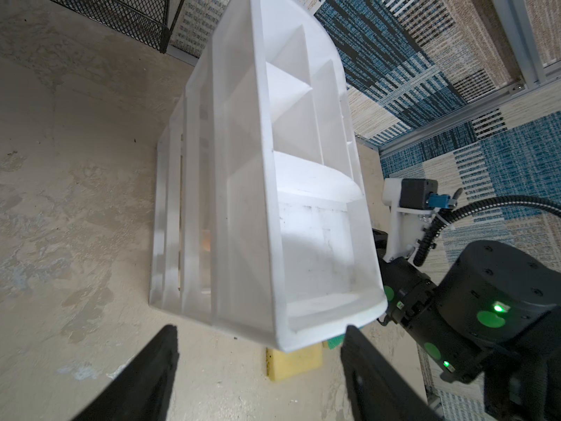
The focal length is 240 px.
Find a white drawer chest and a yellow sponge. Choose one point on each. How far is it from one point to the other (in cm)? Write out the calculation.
White drawer chest: at (302, 218), depth ≈ 20.6 cm
Yellow sponge: at (295, 362), depth ≈ 39.1 cm
Offset in the image plane ≈ 23.6 cm
Depth offset = 39.1 − 20.6 = 18.5 cm
Straight-line distance = √(offset in the image plane² + depth offset²) = √(23.6² + 18.5²) = 30.0 cm
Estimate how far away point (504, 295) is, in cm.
16.9
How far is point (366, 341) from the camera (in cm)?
8.1
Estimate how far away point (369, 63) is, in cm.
53.0
